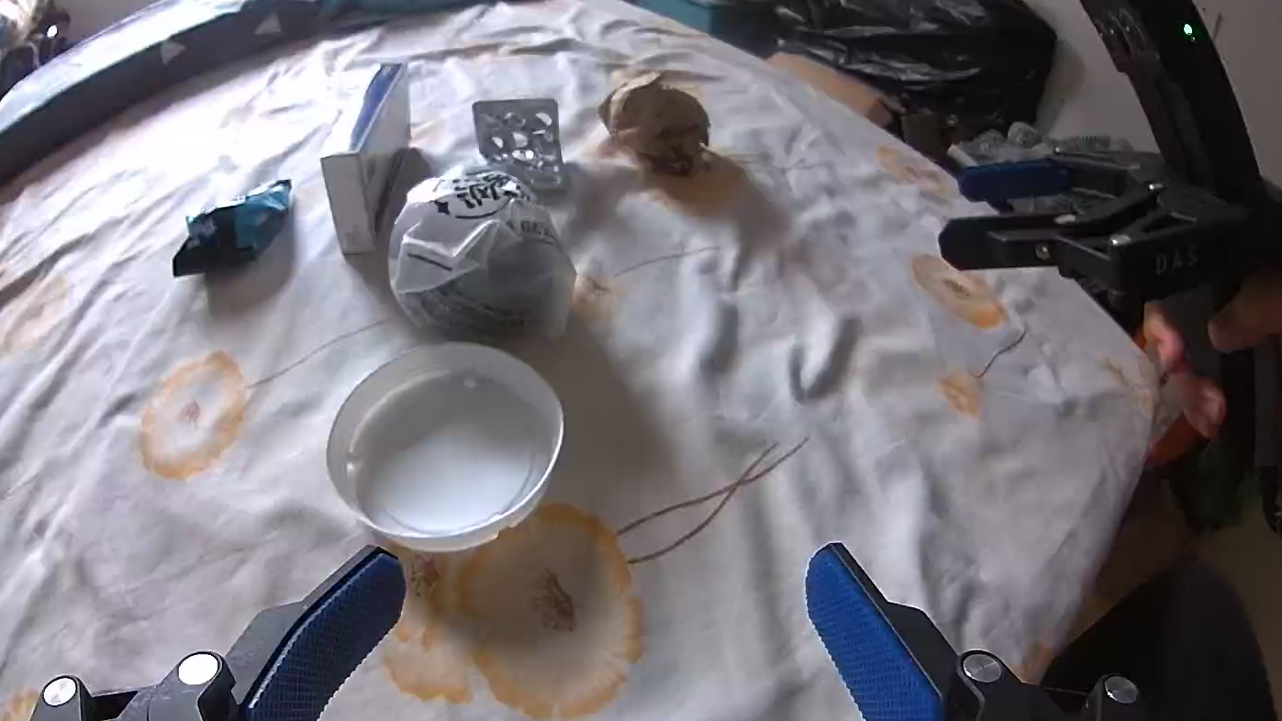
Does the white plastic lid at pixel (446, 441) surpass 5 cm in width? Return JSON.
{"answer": true}
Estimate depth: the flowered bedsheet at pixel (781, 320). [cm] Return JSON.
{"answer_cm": 28.1}
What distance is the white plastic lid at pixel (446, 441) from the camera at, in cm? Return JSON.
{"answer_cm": 22.5}
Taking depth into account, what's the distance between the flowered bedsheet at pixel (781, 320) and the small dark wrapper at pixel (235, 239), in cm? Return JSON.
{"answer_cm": 31.4}
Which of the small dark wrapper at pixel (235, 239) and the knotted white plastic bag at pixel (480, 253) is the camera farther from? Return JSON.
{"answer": "small dark wrapper"}
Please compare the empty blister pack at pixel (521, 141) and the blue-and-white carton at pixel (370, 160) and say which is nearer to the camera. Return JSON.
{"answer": "blue-and-white carton"}
